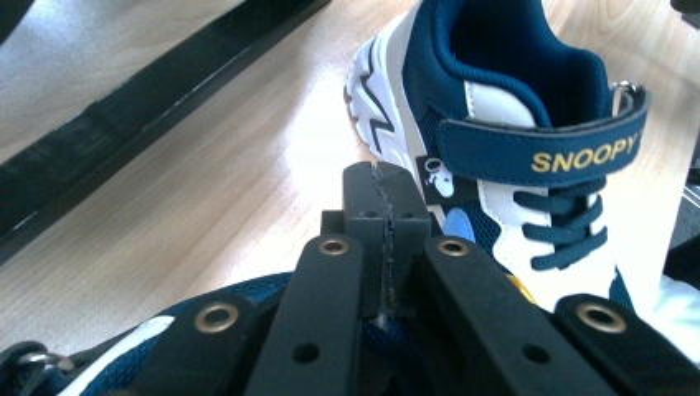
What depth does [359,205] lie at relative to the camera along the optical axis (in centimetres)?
9.0

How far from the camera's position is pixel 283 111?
0.677 ft

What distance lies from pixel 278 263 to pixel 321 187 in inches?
1.85

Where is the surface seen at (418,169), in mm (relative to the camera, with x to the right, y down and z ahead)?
(30, -13, 157)

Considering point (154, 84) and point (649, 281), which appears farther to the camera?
point (649, 281)

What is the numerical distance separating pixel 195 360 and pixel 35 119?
0.188m

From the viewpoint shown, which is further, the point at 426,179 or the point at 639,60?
the point at 639,60

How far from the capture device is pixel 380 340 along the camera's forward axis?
0.298ft

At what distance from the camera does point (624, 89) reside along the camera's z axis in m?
0.138

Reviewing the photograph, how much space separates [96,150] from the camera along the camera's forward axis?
0.165 m

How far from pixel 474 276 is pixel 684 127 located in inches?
13.34

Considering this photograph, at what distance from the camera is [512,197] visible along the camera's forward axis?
138 mm

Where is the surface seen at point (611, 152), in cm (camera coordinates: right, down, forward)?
(9.1, -1.6, 12.3)

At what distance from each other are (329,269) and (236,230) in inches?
4.72

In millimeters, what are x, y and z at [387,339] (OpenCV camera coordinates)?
(9, 36, 90)

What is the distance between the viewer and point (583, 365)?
49 mm

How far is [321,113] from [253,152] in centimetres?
4.7

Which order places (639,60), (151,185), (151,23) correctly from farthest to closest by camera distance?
(639,60) → (151,23) → (151,185)

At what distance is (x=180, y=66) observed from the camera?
18.9 centimetres

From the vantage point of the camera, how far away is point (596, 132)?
11.8 cm

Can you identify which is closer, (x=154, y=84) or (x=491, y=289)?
(x=491, y=289)

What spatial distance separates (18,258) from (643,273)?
1.110 ft

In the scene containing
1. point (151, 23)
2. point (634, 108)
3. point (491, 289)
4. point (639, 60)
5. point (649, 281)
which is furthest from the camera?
point (639, 60)
